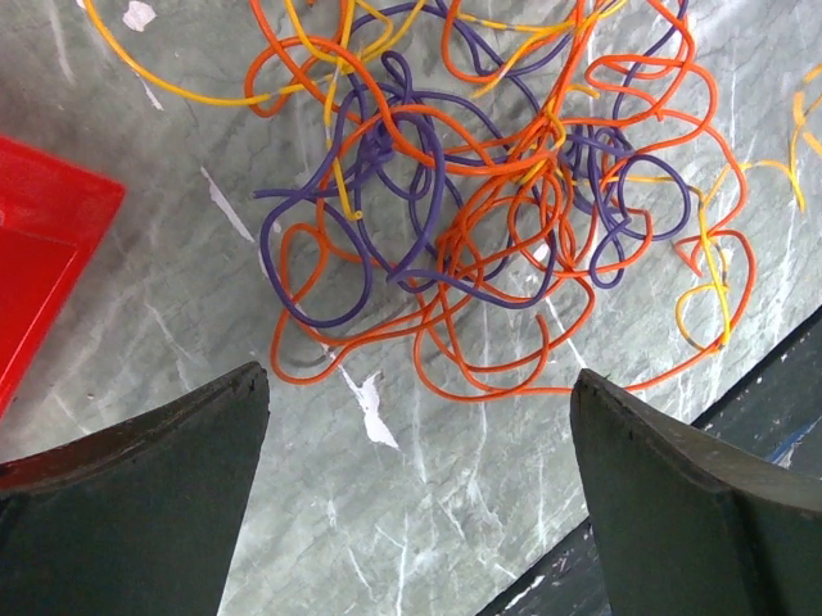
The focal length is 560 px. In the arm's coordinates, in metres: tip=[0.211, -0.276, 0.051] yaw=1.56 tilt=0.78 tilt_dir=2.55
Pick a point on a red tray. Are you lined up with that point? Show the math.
Red tray: at (9, 257)
Going straight down, the gripper lands at: (365, 336)
Offset right in the image: about -0.084 m
Offset up in the image: about 0.038 m
Image right, in the arm's axes = (cos(yaw), sin(yaw)) = (cos(1.56), sin(1.56)) = (0.011, 1.000)
Image up, in the arm's axes = (-sin(yaw), cos(yaw)) = (-1.000, 0.011)
Move = offset right * image right + offset up * image up = -0.084 * (0.011, 1.000) + 0.038 * (-1.000, 0.011) = (-0.039, -0.084) m
Goal = tip + move = (0.211, -0.276) + (-0.039, -0.084) = (0.172, -0.360) m
Distance to move = sqrt((-0.039)^2 + (-0.084)^2) = 0.093 m
Lined up (within 0.02 m)? 0.093 >= 0.02, so no
